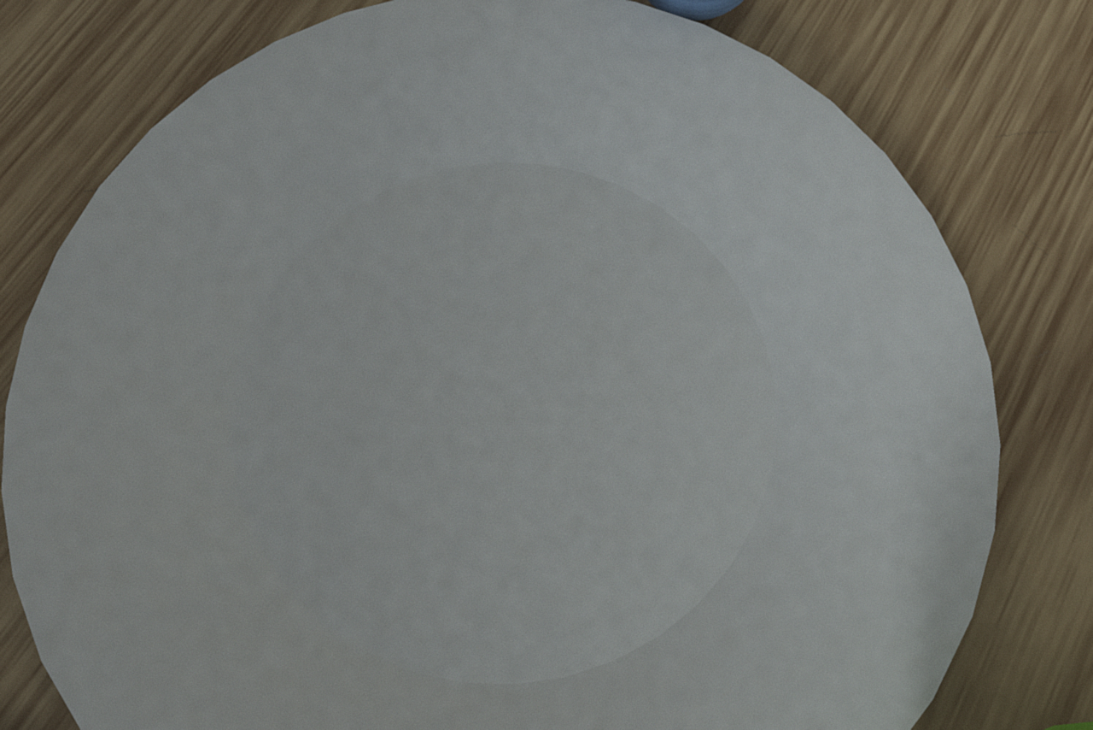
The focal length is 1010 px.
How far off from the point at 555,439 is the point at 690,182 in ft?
0.286

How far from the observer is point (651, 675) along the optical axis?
251mm

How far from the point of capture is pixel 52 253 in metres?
0.298

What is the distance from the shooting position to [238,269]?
28.9cm

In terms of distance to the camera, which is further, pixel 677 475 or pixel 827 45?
pixel 827 45

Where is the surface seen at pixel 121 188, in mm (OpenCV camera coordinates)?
(-121, -50, 288)

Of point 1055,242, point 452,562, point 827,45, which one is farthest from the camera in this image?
point 827,45

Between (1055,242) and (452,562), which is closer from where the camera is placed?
(452,562)

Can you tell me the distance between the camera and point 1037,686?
255 mm

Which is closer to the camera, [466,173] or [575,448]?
[575,448]

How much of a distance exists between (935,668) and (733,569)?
2.06 inches

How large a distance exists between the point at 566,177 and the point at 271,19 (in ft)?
0.371

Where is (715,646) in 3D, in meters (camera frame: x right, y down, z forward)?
(0.042, 0.070, 0.252)

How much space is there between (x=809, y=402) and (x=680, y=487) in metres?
0.042

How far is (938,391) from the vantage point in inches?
10.54

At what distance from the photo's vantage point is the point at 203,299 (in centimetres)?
28.4

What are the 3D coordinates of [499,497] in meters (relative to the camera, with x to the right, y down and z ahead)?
(-0.012, 0.035, 0.269)

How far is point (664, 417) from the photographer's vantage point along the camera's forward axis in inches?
10.87

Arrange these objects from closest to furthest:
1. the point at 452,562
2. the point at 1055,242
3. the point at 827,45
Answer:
the point at 452,562, the point at 1055,242, the point at 827,45

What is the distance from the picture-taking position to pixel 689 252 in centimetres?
29.3

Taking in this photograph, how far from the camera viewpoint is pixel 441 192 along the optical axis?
301 mm

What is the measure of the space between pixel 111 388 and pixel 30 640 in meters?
0.067

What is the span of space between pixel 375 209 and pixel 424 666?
13.1 centimetres
